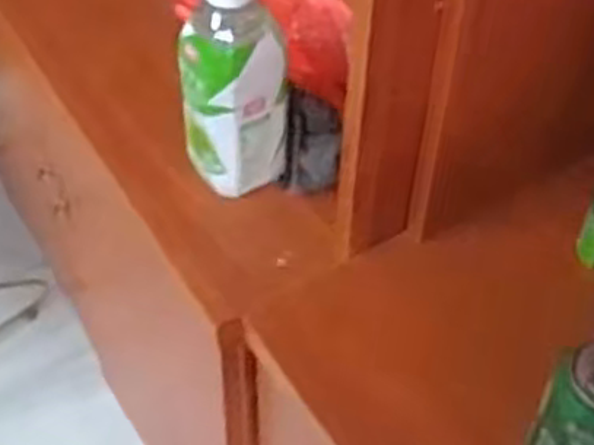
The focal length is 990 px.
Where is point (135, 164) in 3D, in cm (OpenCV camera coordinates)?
(-14.9, -5.4, 89.0)

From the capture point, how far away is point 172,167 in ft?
2.952

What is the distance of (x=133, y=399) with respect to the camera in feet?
4.835

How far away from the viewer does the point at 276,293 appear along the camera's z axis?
81.7 cm

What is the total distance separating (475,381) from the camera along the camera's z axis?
77.6 cm

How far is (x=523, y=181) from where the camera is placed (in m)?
0.906

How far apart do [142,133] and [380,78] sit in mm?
305

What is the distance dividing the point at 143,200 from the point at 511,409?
13.63 inches

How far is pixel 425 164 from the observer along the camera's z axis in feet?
2.542

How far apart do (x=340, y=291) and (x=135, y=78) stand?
312mm

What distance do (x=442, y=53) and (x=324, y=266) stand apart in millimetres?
225

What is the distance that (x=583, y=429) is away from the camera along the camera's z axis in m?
0.618

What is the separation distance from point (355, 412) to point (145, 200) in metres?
0.262

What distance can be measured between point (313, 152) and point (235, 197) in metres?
0.080

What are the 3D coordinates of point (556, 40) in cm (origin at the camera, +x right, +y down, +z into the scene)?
(19.8, -14.2, 78.6)

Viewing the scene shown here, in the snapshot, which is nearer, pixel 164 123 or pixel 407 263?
pixel 407 263

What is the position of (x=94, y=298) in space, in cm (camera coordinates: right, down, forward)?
(-30.7, 11.4, 147.2)

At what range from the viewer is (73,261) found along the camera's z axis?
1474 millimetres

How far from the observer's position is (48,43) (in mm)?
953
